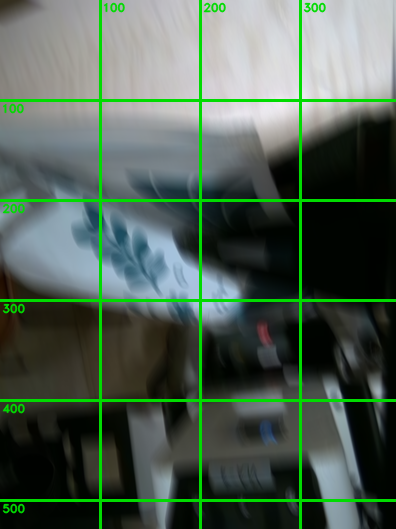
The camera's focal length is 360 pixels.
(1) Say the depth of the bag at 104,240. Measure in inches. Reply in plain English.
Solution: The bag at 104,240 is at a depth of 5.2 inches.
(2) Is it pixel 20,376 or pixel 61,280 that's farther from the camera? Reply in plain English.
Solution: Between pixel 20,376 and pixel 61,280, the object deeper in the scene is pixel 20,376.
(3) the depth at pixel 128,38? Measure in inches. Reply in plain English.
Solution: Pixel 128,38 is at a depth of 12.7 inches.
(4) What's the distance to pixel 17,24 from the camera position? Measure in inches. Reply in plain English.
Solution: The distance between the lens and pixel 17,24 is 13.8 inches.
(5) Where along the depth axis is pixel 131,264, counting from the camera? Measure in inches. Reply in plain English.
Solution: From where the picture was taken, pixel 131,264 is about 5.3 inches away.
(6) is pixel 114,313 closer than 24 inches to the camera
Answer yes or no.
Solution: no
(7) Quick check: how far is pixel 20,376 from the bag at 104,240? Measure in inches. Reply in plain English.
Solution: Taking depth into account, pixel 20,376 and the bag at 104,240 are 51.8 inches apart.
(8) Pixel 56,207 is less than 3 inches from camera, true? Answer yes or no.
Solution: no
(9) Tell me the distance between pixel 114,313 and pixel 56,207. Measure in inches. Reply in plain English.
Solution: From pixel 114,313 to pixel 56,207 it is 41.9 inches.
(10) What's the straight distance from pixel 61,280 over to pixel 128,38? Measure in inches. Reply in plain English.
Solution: The distance from pixel 61,280 to pixel 128,38 is 10.9 inches.
